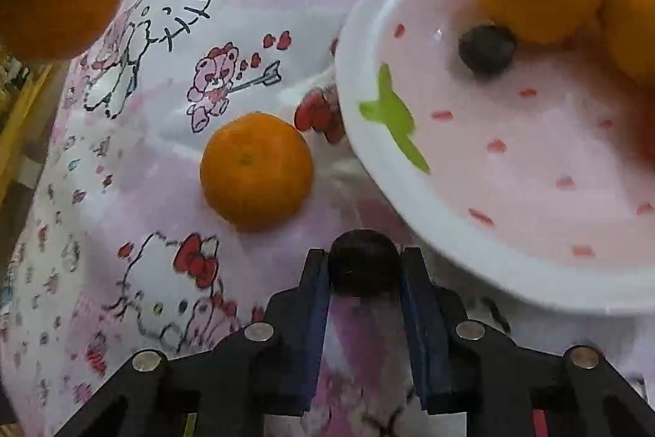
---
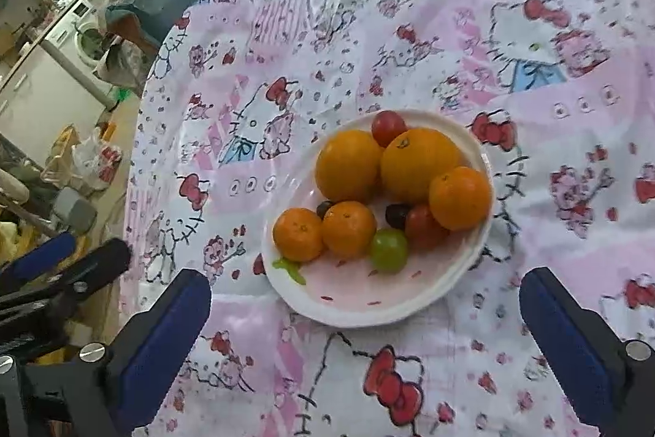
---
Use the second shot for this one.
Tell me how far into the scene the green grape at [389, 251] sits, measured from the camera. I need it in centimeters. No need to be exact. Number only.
27
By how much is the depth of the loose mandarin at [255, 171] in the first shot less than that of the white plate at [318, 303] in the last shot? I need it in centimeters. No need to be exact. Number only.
14
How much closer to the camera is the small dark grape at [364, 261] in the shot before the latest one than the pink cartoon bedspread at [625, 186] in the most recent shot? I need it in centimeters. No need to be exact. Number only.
11
